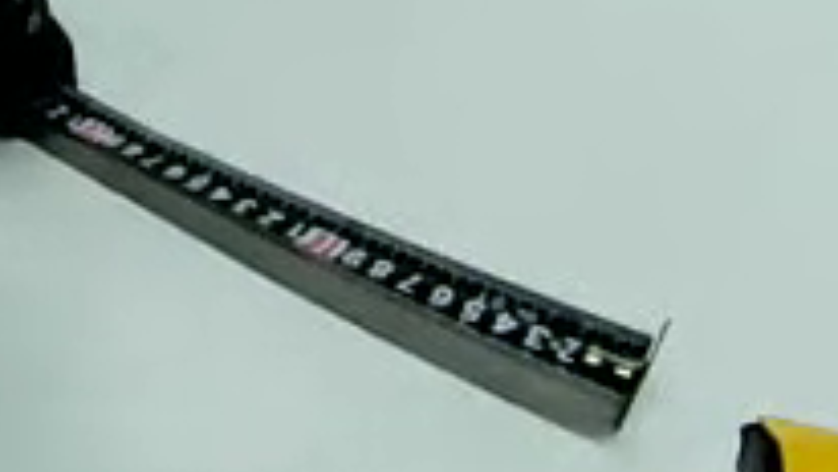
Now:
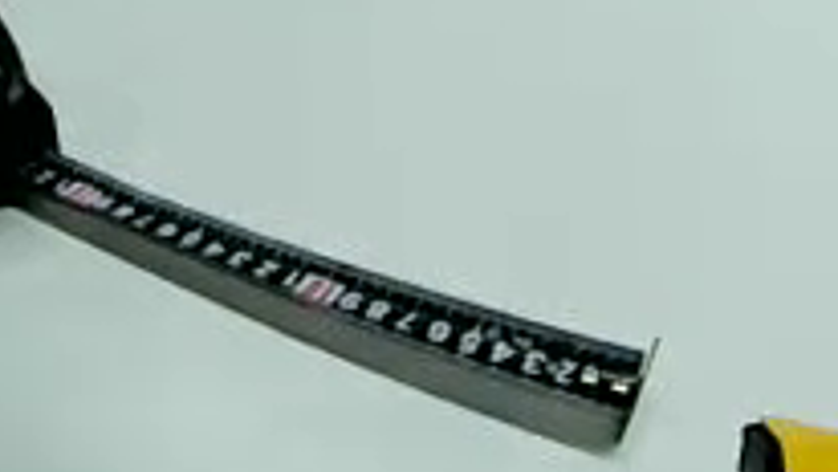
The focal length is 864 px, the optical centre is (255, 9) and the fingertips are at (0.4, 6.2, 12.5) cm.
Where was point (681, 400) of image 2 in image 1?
[685, 387]
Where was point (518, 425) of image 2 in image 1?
[517, 402]
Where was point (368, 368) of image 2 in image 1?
[368, 331]
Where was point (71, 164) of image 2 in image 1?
[85, 100]
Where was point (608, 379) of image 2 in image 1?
[611, 361]
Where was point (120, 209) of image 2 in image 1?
[130, 148]
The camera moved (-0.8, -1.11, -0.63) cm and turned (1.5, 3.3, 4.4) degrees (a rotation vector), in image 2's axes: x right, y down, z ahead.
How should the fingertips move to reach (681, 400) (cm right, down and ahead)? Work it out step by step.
In image 1: (685, 387)
Lens distortion: too large to triangulate
Estimated depth ≈ 20.9 cm
Right of the camera ≈ 12.3 cm
Down from the camera ≈ 11.3 cm
From the fingertips = (right, down, depth) - fingertips = (12.3, 11.3, 20.9) - (0.4, 6.2, 12.5) = (11.9, 5.1, 8.4) cm
Between the fingers? no
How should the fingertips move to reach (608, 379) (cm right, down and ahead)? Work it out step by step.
In image 1: (611, 361)
Lens distortion: too large to triangulate
Estimated depth ≈ 20.6 cm
Right of the camera ≈ 9.6 cm
Down from the camera ≈ 10.1 cm
From the fingertips = (right, down, depth) - fingertips = (9.6, 10.1, 20.6) - (0.4, 6.2, 12.5) = (9.2, 3.9, 8.1) cm
Between the fingers? no
